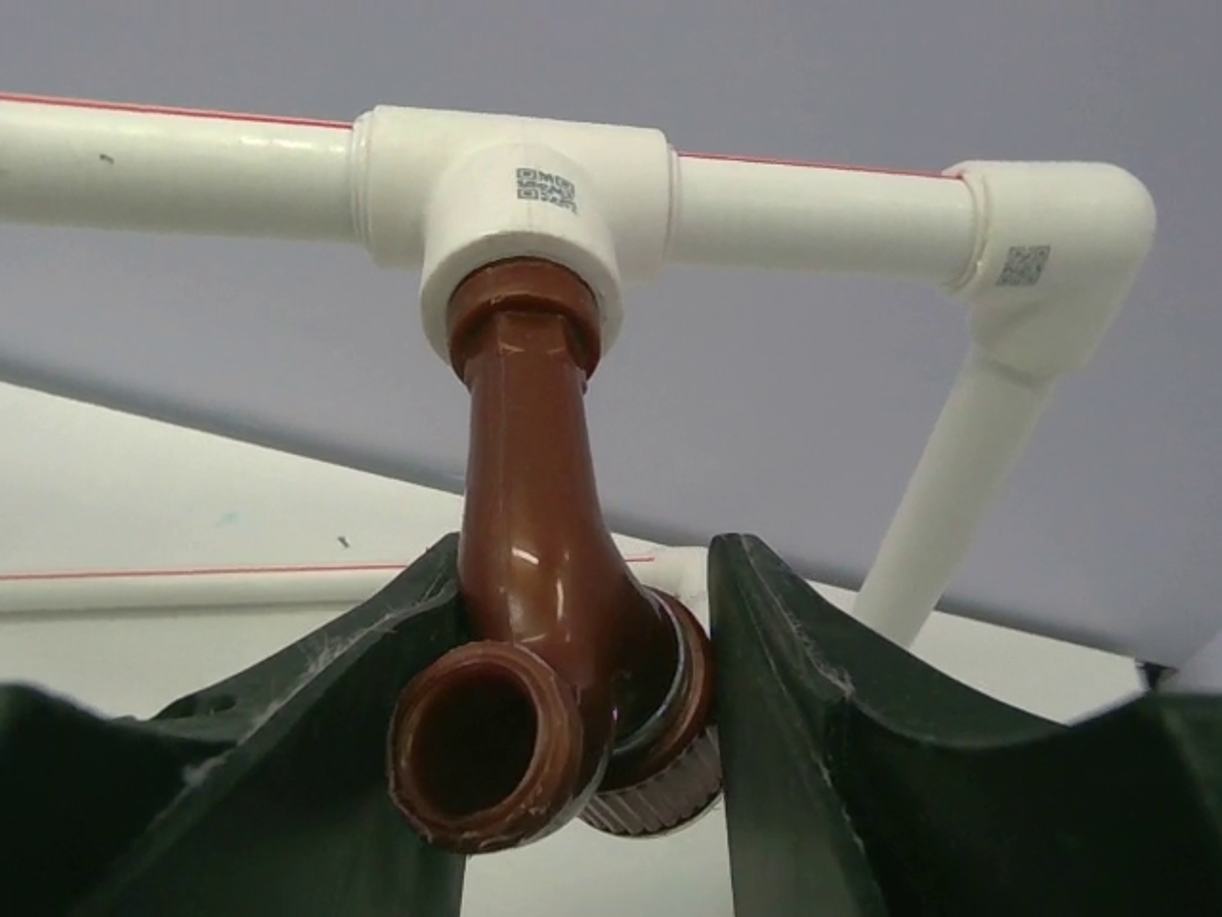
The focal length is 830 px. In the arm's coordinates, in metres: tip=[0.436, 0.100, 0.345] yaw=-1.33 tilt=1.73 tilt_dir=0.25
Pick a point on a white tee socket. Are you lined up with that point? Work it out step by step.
White tee socket: pixel (514, 191)
Where the gripper would land if lowered straight down: below the image
Offset right in the image ≈ -0.021 m
Offset up in the image ≈ 0.041 m
Image right, in the arm's axes = (cos(yaw), sin(yaw)) = (cos(-1.33), sin(-1.33)) = (0.238, -0.971)
Image up, in the arm's axes = (-sin(yaw), cos(yaw)) = (0.971, 0.238)
Move = offset right × image right + offset up × image up = -0.021 × (0.238, -0.971) + 0.041 × (0.971, 0.238) = (0.035, 0.030) m
Goal = tip + move = (0.436, 0.100) + (0.035, 0.030) = (0.471, 0.130) m
Distance to move = √(0.035² + 0.030²) = 0.046 m
Lined up (within 0.02 m)? 0.046 ≥ 0.02, so no
